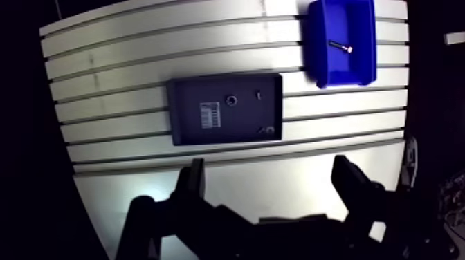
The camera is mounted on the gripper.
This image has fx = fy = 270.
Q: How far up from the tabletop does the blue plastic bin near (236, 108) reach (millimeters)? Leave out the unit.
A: 28
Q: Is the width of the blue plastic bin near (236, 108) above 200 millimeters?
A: no
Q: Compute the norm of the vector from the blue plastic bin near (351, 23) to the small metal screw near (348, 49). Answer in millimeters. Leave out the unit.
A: 56
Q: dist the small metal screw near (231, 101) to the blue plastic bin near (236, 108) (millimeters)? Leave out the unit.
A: 18
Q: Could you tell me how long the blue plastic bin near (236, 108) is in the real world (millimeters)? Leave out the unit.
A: 207
